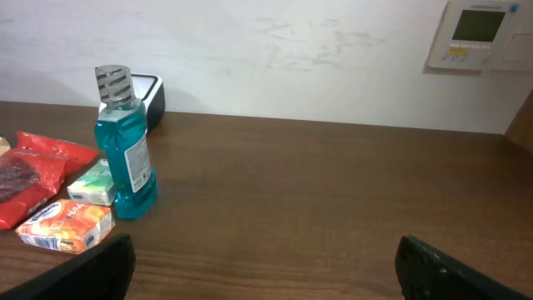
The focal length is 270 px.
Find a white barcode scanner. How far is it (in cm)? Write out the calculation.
Position in the image: (148, 88)
Opposite edges: (145, 74), (157, 123)
Span in pixels = √((157 - 145)² + (123 - 74)²) = 50 px
Physical span ≈ 10.2 cm
Depth = focal length × physical span / span in pixels = 270 × 10.2 / 50 = 55.1 cm
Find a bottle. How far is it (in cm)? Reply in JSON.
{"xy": [121, 127], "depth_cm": 27.3}
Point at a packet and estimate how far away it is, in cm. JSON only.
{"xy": [71, 225], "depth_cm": 27.4}
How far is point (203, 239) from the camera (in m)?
0.310
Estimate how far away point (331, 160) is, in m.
0.486
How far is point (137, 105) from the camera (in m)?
0.296
